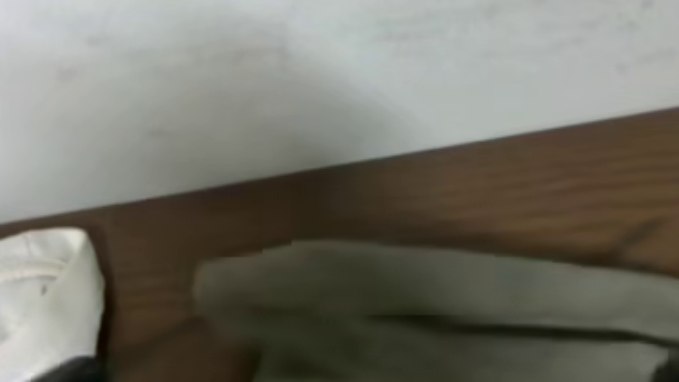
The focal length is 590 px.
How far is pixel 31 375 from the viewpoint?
0.735 ft

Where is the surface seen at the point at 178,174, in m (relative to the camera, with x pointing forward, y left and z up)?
(0.282, 0.075, 0.008)

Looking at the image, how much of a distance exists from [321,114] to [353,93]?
0.061ft

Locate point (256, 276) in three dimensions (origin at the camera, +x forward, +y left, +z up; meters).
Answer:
(0.266, 0.036, -0.038)

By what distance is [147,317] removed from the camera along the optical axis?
25.6 cm

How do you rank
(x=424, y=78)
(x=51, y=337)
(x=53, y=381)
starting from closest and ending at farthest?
(x=53, y=381) → (x=51, y=337) → (x=424, y=78)

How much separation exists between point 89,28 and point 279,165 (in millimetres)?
111

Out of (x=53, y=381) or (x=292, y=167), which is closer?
(x=53, y=381)

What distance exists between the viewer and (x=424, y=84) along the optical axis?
0.265 metres

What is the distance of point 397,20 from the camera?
0.231m

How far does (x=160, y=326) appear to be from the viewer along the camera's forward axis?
25.3cm

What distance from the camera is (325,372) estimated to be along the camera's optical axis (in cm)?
24.1

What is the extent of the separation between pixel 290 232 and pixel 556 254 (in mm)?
125

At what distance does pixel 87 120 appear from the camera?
0.243 meters

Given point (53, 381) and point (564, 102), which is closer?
point (53, 381)

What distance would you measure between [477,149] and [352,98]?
81 millimetres

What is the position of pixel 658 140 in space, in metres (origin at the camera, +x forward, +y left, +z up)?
(0.309, -0.175, 0.028)

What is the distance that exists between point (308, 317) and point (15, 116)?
14.0cm

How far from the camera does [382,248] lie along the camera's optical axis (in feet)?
0.896

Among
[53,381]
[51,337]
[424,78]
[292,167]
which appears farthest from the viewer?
[292,167]

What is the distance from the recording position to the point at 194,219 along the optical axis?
284 millimetres

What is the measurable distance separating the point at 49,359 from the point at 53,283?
0.101 feet

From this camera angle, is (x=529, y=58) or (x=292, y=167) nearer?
(x=529, y=58)
